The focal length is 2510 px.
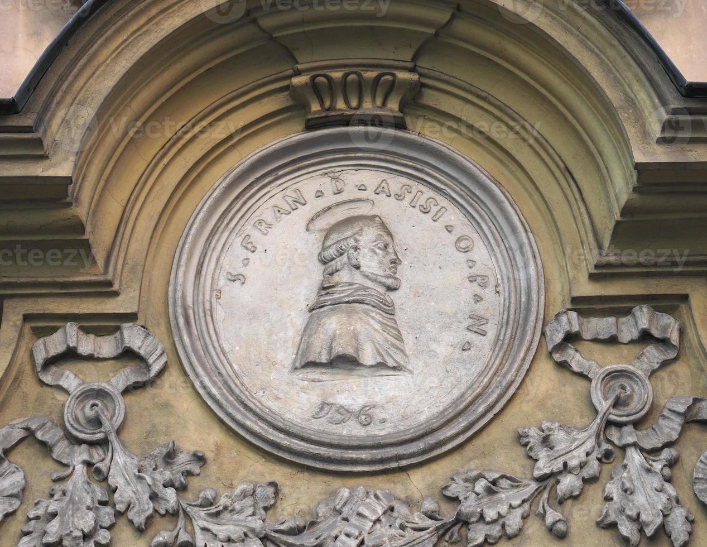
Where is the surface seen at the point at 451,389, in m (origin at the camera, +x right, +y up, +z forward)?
(0.52, -0.62, 13.34)

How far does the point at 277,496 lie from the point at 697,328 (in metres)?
2.50

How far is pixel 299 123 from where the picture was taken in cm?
1499

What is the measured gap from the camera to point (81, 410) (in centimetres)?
1304

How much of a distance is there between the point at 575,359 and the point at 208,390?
1951mm

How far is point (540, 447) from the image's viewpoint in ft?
41.8

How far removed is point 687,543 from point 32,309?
3.85 m

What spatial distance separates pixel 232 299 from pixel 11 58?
8.66 ft

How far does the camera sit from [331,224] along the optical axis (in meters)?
14.5

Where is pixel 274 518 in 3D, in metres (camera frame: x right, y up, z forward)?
(-0.40, -1.22, 12.51)

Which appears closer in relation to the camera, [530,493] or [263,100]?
[530,493]

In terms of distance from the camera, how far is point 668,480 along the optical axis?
12445 mm

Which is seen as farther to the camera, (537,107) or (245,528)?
(537,107)

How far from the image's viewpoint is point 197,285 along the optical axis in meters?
14.0

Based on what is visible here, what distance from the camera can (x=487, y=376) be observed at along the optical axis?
1328 centimetres

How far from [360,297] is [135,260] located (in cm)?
127

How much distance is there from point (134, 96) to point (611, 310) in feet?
9.47

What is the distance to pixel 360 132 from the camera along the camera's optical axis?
14.8 metres

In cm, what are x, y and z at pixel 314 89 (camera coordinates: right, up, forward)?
(-23, 108, 1475)

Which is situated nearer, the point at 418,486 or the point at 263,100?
the point at 418,486

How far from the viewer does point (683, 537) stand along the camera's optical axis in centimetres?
1205
